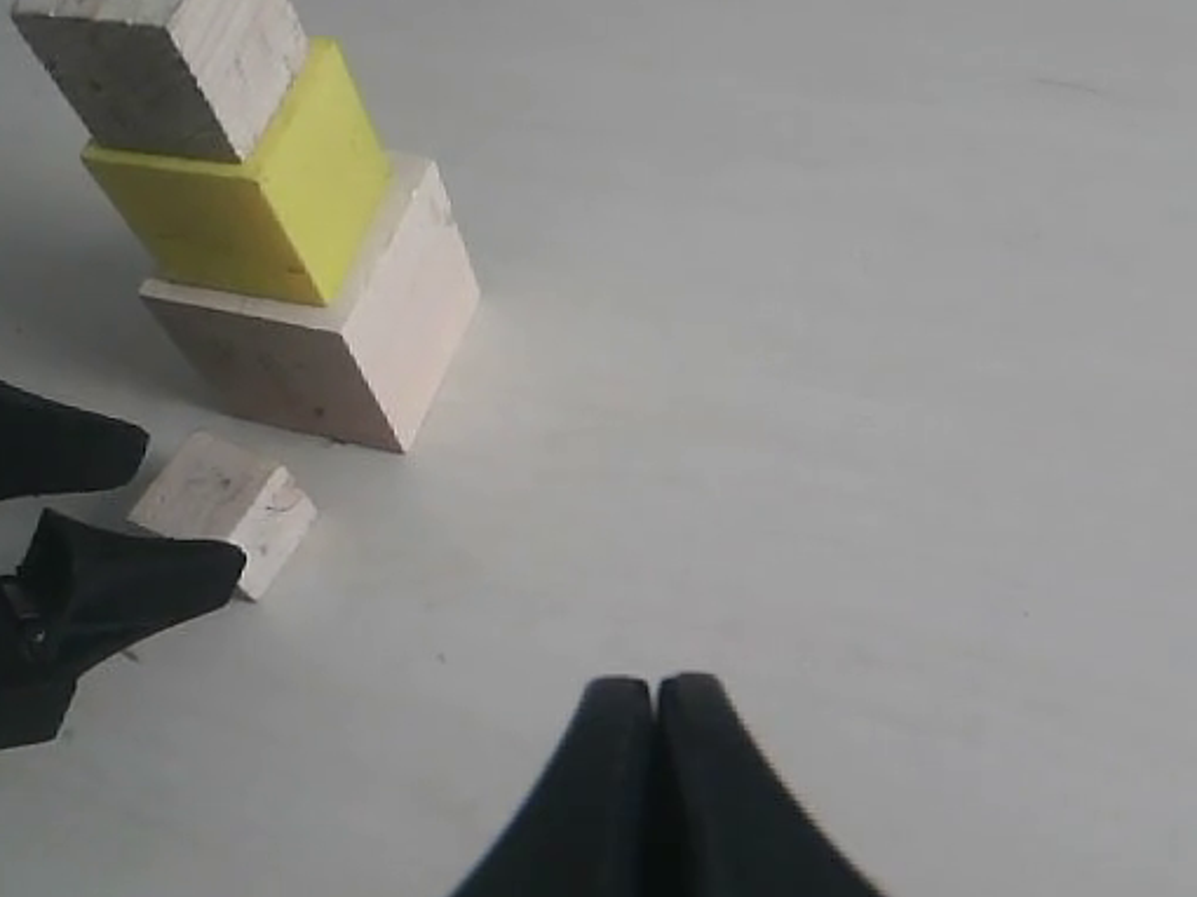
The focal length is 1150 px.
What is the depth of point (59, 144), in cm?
56.5
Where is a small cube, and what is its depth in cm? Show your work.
Location: (217, 491)
Opposite edges: (166, 467), (294, 551)
Size in pixels = sqrt((294 - 166)^2 + (551 - 467)^2) = 153 px
Physical size ≈ 5.3 cm
Depth = focal length * physical size / size in pixels = 1150 * 5.3 / 153 = 39.8 cm
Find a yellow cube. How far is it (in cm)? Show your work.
Location: (271, 226)
Opposite edges: (151, 251), (379, 146)
Size in pixels = sqrt((379 - 151)^2 + (251 - 146)^2) = 251 px
Physical size ≈ 8.2 cm
Depth = focal length * physical size / size in pixels = 1150 * 8.2 / 251 = 37.6 cm
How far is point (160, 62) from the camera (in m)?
0.307
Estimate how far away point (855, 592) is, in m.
0.397
